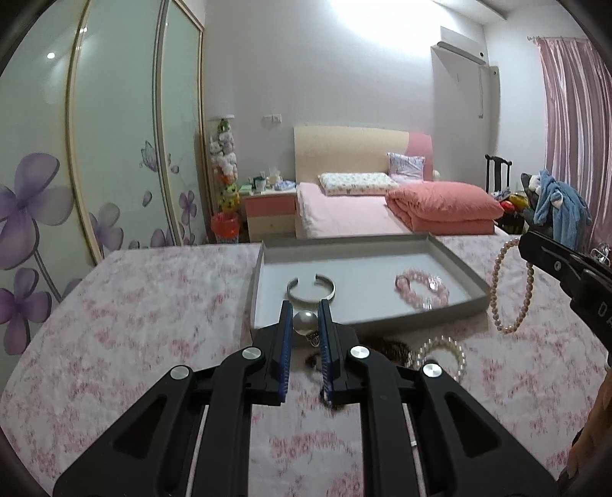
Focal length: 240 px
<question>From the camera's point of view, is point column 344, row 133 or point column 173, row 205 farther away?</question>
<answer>That would be point column 344, row 133.</answer>
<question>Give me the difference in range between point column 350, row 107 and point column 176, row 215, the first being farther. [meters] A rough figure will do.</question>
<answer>By about 0.5 m.</answer>
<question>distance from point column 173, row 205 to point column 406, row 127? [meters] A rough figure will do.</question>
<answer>Around 2.3 m, point to point.</answer>
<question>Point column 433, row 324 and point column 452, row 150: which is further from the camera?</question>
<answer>Point column 452, row 150 is farther.</answer>
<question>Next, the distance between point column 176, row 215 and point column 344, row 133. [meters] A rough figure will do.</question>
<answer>Looks like 1.6 m.</answer>
